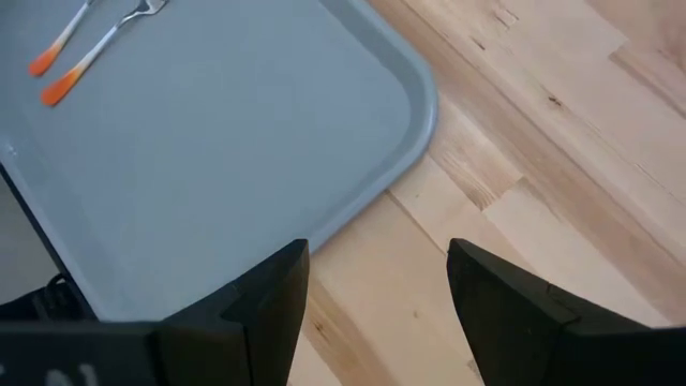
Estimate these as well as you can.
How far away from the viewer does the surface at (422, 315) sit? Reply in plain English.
The camera is 27.8 centimeters from the surface at (422, 315).
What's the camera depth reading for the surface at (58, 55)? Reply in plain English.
Estimated at 36.1 centimeters.
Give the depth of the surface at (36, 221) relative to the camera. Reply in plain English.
About 34.5 centimeters.
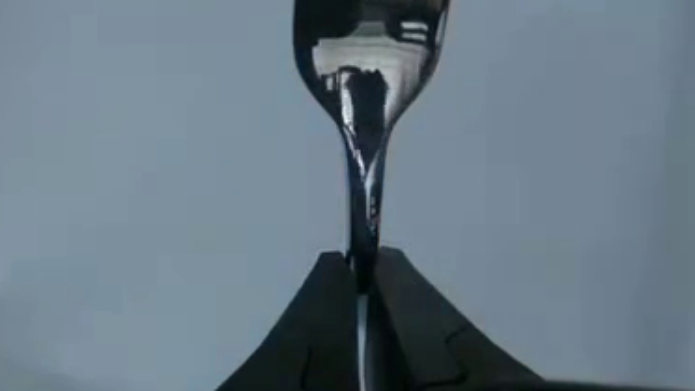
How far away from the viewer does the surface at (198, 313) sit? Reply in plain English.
The camera is 28.1 centimeters from the surface at (198, 313).
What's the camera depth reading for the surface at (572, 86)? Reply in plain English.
Estimated at 19.4 centimeters.
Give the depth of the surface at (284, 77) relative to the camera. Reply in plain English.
About 22.8 centimeters.
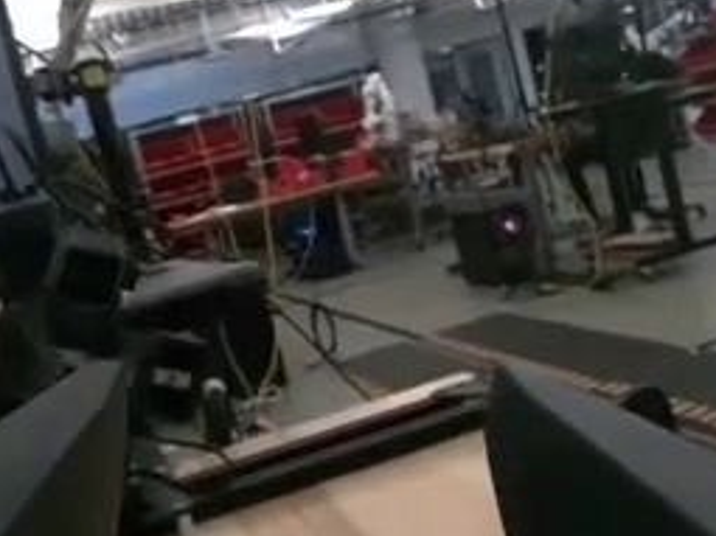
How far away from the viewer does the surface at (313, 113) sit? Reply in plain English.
The camera is 584.0 centimeters from the surface at (313, 113).
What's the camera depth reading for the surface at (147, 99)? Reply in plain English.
Estimated at 557.1 centimeters.
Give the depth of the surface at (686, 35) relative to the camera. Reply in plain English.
About 612.4 centimeters.
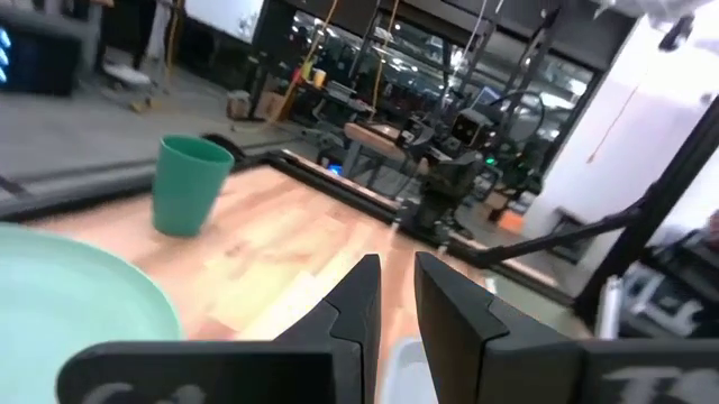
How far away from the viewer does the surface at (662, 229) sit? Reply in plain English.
The camera is 69.6 centimeters from the surface at (662, 229).
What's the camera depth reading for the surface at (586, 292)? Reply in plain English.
Estimated at 73.4 centimeters.
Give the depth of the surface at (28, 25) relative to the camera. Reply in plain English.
About 259.2 centimeters.
